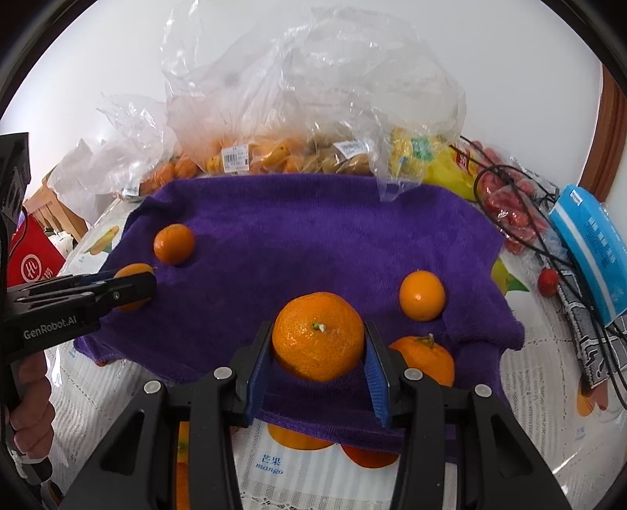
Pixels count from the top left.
z offset pixel x=227, y=99 from pixel x=457, y=226	30mm
range to the mandarin at x=318, y=336	95mm
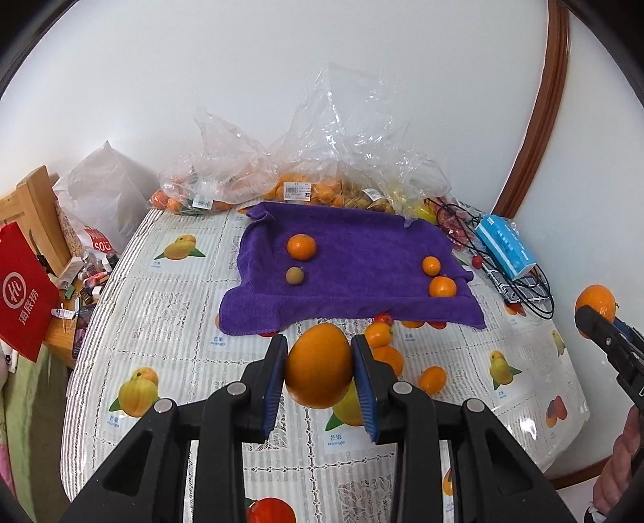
z offset pixel x=196, y=194 from the smooth oval orange fruit at x=318, y=365	283mm
range to the purple towel at x=362, y=257	400mm
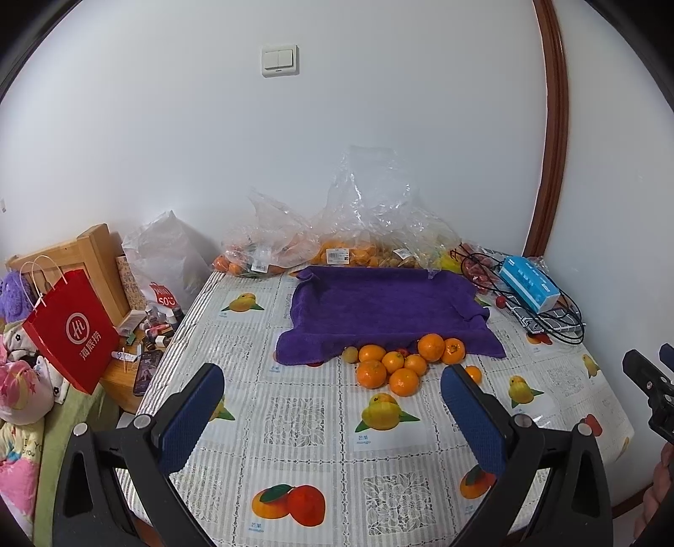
z offset pixel x=445, y=321 from the table at x=295, y=421	160mm
range to the purple towel at x=383, y=306	501mm
